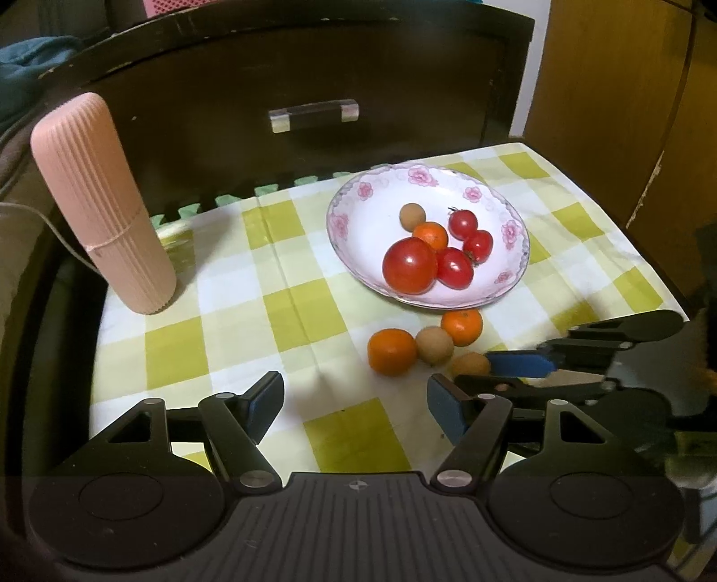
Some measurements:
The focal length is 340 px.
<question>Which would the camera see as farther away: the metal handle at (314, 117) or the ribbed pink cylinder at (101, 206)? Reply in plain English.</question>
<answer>The metal handle lies farther out.</answer>
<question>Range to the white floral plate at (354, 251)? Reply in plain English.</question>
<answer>Maybe 10.9 inches.</answer>
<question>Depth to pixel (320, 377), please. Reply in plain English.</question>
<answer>Close to 8.9 inches.</answer>
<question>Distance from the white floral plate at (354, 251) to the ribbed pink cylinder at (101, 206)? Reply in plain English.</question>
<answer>Around 7.8 inches.</answer>
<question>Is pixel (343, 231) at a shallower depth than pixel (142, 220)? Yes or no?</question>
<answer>no</answer>
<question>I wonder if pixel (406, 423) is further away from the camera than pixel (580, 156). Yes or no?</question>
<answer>no</answer>
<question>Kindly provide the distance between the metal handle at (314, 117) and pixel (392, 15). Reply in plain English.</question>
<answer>Roughly 5.2 inches.</answer>
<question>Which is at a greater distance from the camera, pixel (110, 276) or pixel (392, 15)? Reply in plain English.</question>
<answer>I think pixel (392, 15).</answer>
